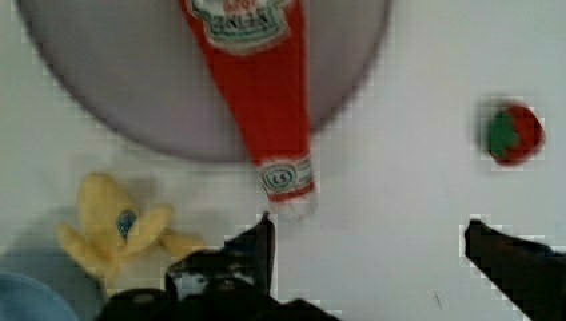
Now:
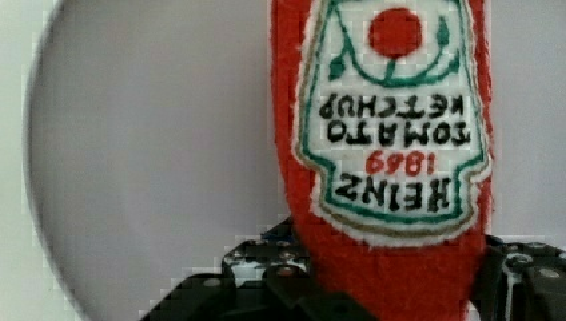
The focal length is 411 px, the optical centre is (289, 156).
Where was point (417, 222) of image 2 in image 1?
out of view
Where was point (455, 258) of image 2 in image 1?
moved
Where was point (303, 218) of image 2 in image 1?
moved
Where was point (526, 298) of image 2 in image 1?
on the gripper
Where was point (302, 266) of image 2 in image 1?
on the gripper
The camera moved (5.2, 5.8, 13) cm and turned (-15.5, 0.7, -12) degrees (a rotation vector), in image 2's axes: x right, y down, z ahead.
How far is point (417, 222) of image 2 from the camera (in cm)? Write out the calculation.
In image 1: out of view, so can't triangulate
Estimated depth: about 11.7 cm
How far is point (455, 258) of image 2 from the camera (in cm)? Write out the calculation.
In image 1: it moved, so can't triangulate
Estimated depth: about 12.1 cm
